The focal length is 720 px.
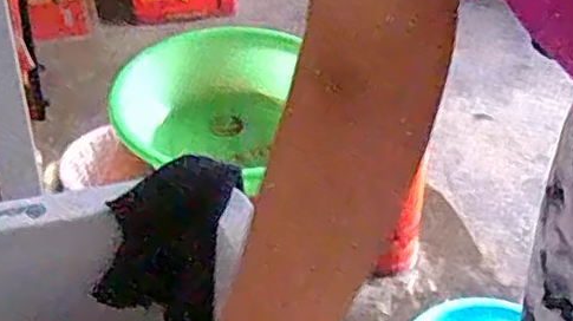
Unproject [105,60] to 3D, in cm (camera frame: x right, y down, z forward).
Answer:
(-50.5, -27.9, 202.1)

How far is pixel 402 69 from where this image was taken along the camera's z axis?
41.1 centimetres

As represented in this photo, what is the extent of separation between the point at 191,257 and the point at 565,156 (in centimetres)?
32.7

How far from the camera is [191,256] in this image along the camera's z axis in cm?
57.8

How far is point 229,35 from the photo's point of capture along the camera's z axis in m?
1.122

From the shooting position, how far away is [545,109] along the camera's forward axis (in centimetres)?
171.5

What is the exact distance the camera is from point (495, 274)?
4.773 feet

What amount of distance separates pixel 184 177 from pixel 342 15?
23.4 centimetres

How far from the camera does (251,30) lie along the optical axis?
3.729ft

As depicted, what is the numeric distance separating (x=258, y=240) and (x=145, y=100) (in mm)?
682

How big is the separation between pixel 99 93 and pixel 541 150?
1.181m

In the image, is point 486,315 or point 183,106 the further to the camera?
point 486,315

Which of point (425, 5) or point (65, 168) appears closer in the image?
point (425, 5)

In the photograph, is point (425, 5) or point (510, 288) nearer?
point (425, 5)

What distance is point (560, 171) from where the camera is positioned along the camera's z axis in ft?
2.020

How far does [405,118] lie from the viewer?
416mm

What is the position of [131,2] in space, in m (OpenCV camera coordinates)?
(-0.441, -0.450, 2.063)

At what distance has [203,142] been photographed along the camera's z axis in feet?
3.481

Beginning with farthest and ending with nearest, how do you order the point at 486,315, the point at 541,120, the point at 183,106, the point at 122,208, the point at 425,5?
the point at 541,120
the point at 486,315
the point at 183,106
the point at 122,208
the point at 425,5

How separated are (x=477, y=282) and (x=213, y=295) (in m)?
0.989

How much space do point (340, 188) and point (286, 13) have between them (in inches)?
84.24

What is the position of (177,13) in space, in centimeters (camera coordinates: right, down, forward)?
(-32.3, -43.7, 214.8)

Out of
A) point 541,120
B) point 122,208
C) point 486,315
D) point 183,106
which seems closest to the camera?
point 122,208
